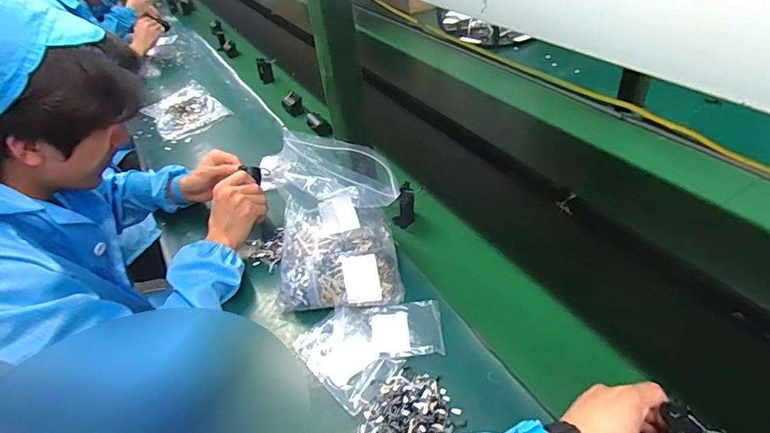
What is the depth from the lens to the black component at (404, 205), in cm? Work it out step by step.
Edges: (409, 182), (398, 226)
True size across the view ≈ 8.3 cm
Size in the image = √((409 - 398)² + (226 - 182)²) = 45 px
Focal length ≈ 440 px
Distance = focal length × true size / size in the image = 440 × 8.3 / 45 = 81.2 cm
